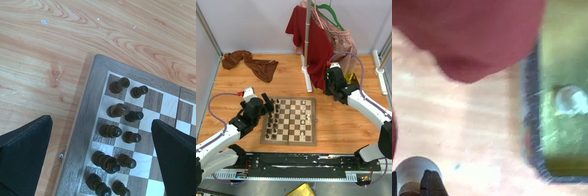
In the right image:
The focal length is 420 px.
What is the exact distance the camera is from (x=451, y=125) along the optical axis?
27.4cm

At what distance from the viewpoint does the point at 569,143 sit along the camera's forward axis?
0.919 ft

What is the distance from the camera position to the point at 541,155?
0.752 ft

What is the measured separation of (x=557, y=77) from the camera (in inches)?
11.00

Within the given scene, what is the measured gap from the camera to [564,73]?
28.0 cm

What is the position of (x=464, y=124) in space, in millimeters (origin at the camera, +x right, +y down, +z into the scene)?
(-17, 17, 275)

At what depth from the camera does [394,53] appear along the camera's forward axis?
0.271 m

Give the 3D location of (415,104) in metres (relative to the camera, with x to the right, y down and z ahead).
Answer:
(-0.048, 0.004, 0.272)

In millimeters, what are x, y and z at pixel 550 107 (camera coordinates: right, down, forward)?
(37, 7, 278)

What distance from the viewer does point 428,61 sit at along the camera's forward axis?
27.3 cm

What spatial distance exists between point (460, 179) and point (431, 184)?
15.5 centimetres

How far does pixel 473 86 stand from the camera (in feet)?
0.906

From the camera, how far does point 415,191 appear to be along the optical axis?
116 millimetres
